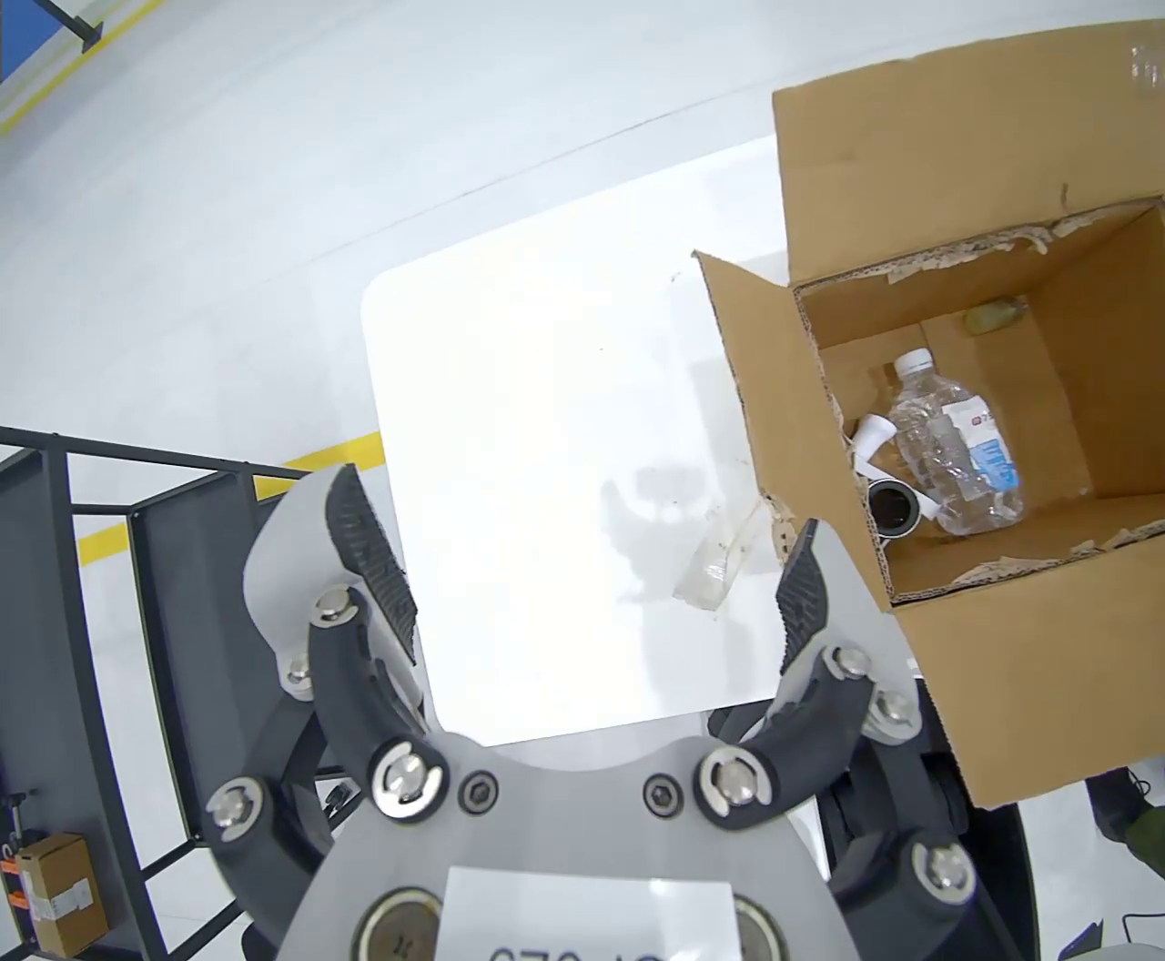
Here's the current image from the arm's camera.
How long is the bottle @ (952, 445), as best you can tell? Report lengths in meters. -> 0.176 meters
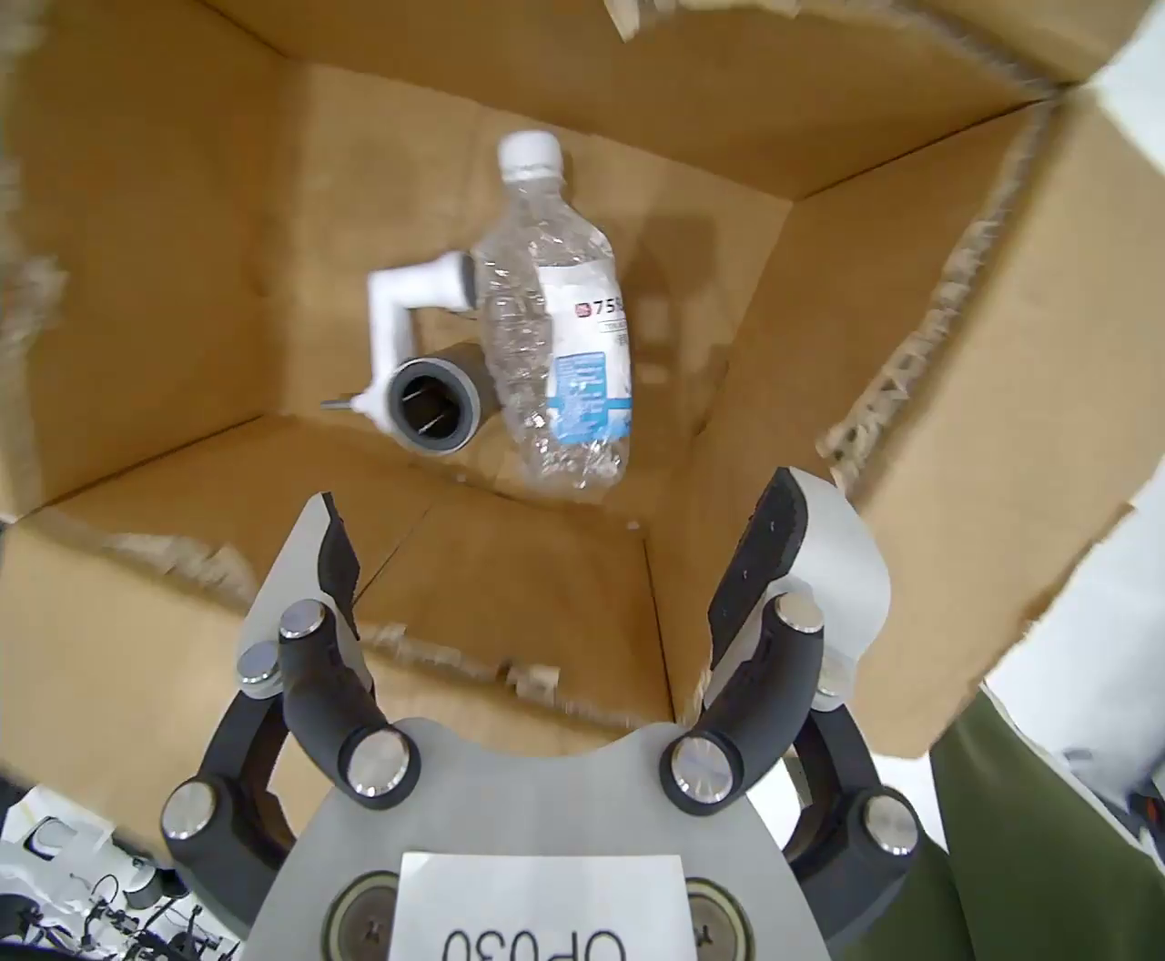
How long is the bagged bottle, as best you can tell? Report lengths in meters. -> 0.181 meters
